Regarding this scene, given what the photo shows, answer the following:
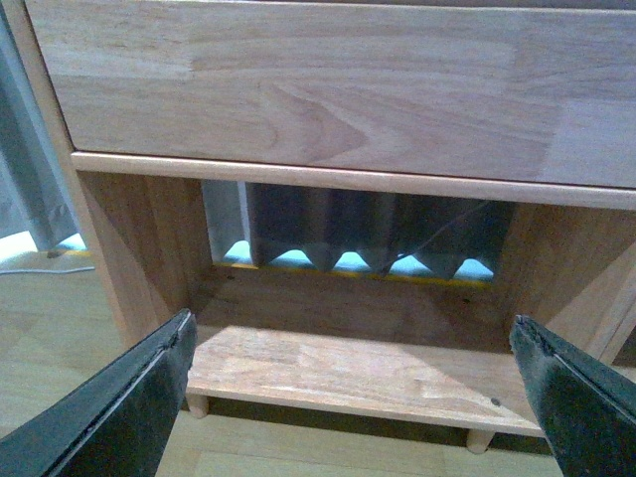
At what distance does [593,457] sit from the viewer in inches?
3.00

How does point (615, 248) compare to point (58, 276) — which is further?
point (58, 276)

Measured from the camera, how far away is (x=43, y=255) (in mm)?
1078

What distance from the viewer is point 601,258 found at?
404 millimetres

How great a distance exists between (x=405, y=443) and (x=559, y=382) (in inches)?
25.69

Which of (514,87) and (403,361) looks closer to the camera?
(514,87)

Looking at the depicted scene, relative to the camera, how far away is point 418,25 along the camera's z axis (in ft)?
0.937

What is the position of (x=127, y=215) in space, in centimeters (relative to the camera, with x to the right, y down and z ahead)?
(-22.1, -3.4, 46.0)

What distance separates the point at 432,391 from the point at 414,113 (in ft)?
1.365

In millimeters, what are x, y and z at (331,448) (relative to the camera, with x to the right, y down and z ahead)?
(23, 335, 647)

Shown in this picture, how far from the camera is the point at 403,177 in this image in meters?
0.351

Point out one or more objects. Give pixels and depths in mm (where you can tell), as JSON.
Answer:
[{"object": "bright blue strip", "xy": [299, 260]}, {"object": "light floor", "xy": [60, 348], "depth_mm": 808}, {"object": "dark pleated curtain", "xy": [378, 224]}]

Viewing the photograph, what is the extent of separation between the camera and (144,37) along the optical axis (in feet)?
1.029

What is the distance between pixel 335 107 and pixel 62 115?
9.95 inches

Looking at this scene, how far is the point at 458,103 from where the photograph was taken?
1.021ft

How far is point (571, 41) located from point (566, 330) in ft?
1.059

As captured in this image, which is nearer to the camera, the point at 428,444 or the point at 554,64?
the point at 554,64

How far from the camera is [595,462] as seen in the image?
0.076m
